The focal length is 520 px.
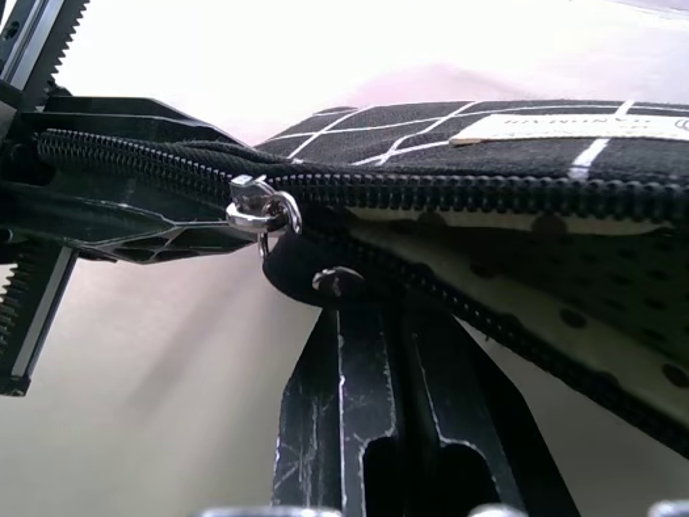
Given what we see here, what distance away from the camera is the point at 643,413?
66 mm

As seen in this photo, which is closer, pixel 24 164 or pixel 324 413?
pixel 324 413

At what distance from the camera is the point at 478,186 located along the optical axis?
60 millimetres

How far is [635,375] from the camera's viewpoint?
0.067 metres

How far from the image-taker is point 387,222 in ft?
0.233

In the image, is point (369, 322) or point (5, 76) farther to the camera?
point (5, 76)

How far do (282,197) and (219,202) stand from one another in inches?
0.51

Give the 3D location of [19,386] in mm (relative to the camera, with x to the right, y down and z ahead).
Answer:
(-83, 33, 131)

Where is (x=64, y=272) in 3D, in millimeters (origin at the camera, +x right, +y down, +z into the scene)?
(-72, 4, 132)

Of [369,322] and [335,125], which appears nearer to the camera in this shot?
[369,322]

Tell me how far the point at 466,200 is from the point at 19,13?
0.123m

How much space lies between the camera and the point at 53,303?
132 mm

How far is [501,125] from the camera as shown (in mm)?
81

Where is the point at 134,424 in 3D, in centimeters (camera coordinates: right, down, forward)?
(-7.0, 5.5, 17.3)

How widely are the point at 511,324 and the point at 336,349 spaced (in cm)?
2.3

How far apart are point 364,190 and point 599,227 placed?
2.8 cm

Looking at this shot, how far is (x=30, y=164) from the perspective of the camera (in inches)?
4.61

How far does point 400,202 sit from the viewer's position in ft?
0.212

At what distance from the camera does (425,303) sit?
76 mm

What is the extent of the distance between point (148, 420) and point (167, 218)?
0.109m

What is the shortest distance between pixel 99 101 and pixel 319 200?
7.6cm
